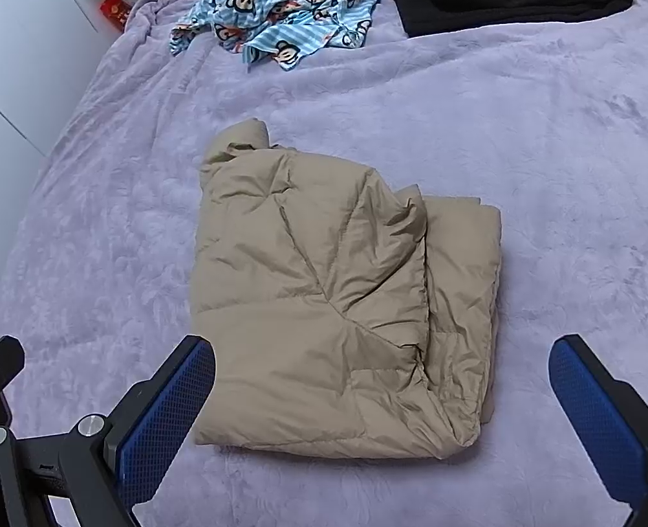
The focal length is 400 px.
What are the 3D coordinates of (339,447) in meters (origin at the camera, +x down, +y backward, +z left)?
(0.148, -0.299, -0.008)

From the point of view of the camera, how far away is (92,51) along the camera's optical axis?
1.630 m

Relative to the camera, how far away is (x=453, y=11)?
0.574m

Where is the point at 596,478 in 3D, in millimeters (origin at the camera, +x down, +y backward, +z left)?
(209, -269, -240)

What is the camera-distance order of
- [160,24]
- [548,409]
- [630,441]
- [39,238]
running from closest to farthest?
[630,441] < [548,409] < [39,238] < [160,24]

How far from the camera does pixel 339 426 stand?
0.973 ft

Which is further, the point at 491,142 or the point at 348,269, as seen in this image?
the point at 491,142

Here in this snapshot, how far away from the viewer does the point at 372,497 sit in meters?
0.331

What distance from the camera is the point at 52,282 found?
613 mm

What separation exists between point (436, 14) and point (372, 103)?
22.6 cm

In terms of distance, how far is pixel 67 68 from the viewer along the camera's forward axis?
1499 millimetres

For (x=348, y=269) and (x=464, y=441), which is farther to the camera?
(x=348, y=269)

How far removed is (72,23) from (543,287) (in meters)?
2.222

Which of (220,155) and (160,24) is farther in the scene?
(160,24)

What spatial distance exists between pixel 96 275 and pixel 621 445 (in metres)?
0.680

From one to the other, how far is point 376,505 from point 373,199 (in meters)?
0.287

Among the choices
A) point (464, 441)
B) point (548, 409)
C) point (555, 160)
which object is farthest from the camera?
point (555, 160)

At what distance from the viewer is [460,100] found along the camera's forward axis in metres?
0.507

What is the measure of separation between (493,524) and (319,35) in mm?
753

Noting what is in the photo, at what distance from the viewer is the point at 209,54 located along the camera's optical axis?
0.759 metres

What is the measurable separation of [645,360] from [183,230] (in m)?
0.600

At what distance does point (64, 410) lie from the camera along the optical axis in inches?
19.10

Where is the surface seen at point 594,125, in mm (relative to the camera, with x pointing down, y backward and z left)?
(-179, -420, -354)
